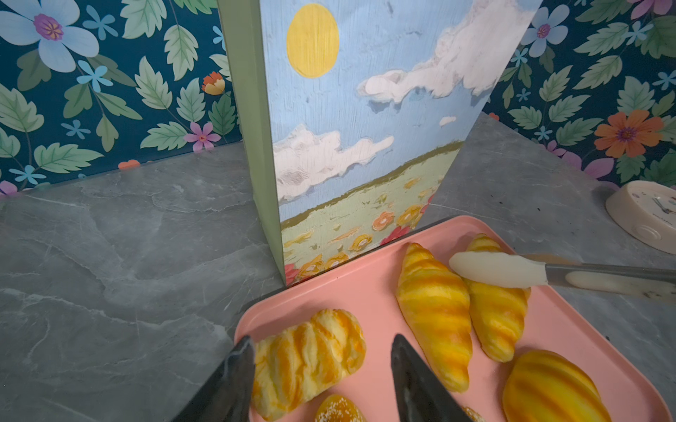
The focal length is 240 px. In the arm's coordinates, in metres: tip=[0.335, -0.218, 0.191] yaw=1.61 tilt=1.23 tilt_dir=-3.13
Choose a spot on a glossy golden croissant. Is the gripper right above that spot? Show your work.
Glossy golden croissant: at (306, 358)
Spot straight below the gripper: (308, 410)
Offset right in the picture ≈ -0.005 m
Offset up in the picture ≈ 0.029 m
Picture right, in the arm's axes = (cos(yaw), sin(yaw)) = (cos(1.61), sin(1.61)) = (-0.039, 0.999)
Picture up, in the arm's axes = (-sin(yaw), cos(yaw)) = (-0.999, -0.039)
Move = offset right × picture right + offset up × picture up = -0.005 × (-0.039, 0.999) + 0.029 × (-0.999, -0.039) = (-0.029, -0.006) m
Goal = tip + move = (0.335, -0.218) + (-0.029, -0.006) = (0.306, -0.224) m
Distance to move = √((-0.029)² + (-0.006)²) = 0.030 m
Lined up (within 0.02 m)? 0.030 ≥ 0.02, so no
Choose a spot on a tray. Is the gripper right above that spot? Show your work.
Tray: at (355, 287)
Spot straight below the gripper: (308, 410)
Offset right in the picture ≈ 0.053 m
Offset up in the picture ≈ 0.113 m
Picture right, in the arm's axes = (cos(yaw), sin(yaw)) = (cos(1.61), sin(1.61)) = (-0.039, 0.999)
Picture up, in the arm's axes = (-sin(yaw), cos(yaw)) = (-0.999, -0.039)
Move = offset right × picture right + offset up × picture up = 0.053 × (-0.039, 0.999) + 0.113 × (-0.999, -0.039) = (-0.115, 0.049) m
Goal = tip + move = (0.335, -0.218) + (-0.115, 0.049) = (0.220, -0.169) m
Distance to move = √((-0.115)² + 0.049²) = 0.125 m
Lined up (within 0.02 m)? 0.125 ≥ 0.02, so no
